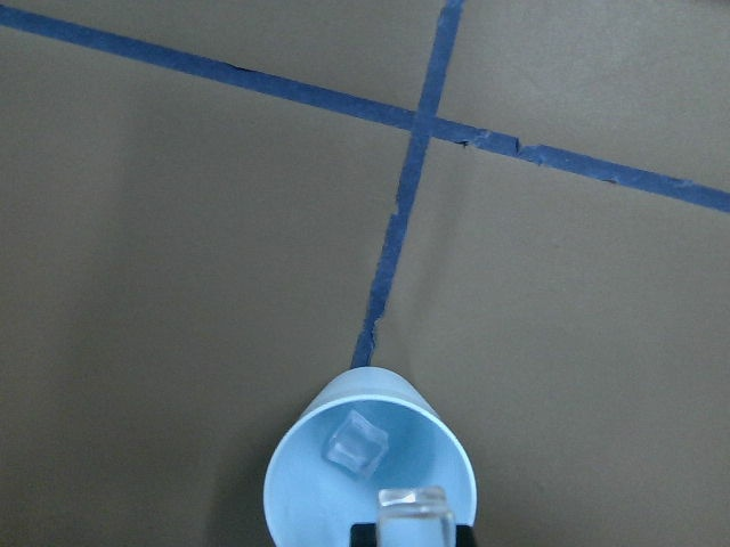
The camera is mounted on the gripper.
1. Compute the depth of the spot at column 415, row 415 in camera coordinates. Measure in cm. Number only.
26.3
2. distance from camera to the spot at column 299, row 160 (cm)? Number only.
26.3
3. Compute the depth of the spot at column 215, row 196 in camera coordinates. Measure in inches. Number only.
10.4
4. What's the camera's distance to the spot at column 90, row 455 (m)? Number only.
0.274
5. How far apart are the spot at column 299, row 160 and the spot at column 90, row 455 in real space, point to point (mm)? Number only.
188
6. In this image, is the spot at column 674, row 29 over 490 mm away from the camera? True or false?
False.
